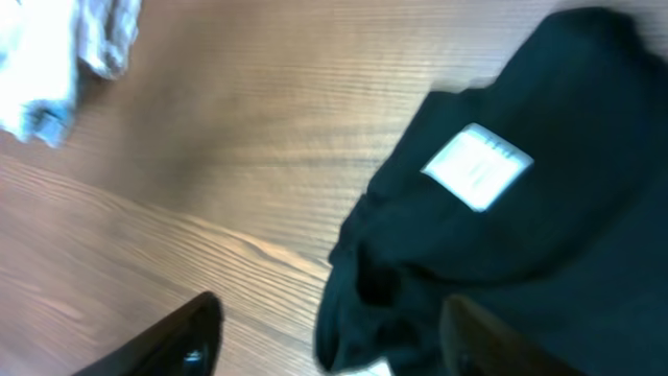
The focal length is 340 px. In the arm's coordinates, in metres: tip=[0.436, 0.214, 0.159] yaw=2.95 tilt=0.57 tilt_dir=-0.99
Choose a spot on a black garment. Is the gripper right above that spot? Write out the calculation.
Black garment: at (532, 254)
Where the gripper would land: (396, 254)
Offset right in the image ≈ 0.058 m
Offset up in the image ≈ 0.004 m
Image right, in the arm's axes = (cos(yaw), sin(yaw)) = (cos(2.95), sin(2.95)) = (-0.982, 0.190)
Image up, in the arm's axes = (-sin(yaw), cos(yaw)) = (-0.190, -0.982)
Move = offset right × image right + offset up × image up = 0.058 × (-0.982, 0.190) + 0.004 × (-0.190, -0.982) = (-0.058, 0.007) m
Goal = tip + move = (0.436, 0.214) + (-0.058, 0.007) = (0.378, 0.221) m
Length of the move = √((-0.058)² + 0.007²) = 0.058 m
Lined up (within 0.02 m)? 0.058 ≥ 0.02, so no
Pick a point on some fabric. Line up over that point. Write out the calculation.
Fabric: at (56, 31)
Where the gripper would land: (396, 254)
Offset right in the image ≈ -0.342 m
Offset up in the image ≈ 0.176 m
Image right, in the arm's axes = (cos(yaw), sin(yaw)) = (cos(2.95), sin(2.95)) = (-0.982, 0.190)
Image up, in the arm's axes = (-sin(yaw), cos(yaw)) = (-0.190, -0.982)
Move = offset right × image right + offset up × image up = -0.342 × (-0.982, 0.190) + 0.176 × (-0.190, -0.982) = (0.302, -0.238) m
Goal = tip + move = (0.436, 0.214) + (0.302, -0.238) = (0.738, -0.024) m
Length of the move = √(0.302² + (-0.238)²) = 0.385 m
Lined up already (within 0.02 m)? 0.385 ≥ 0.02, so no
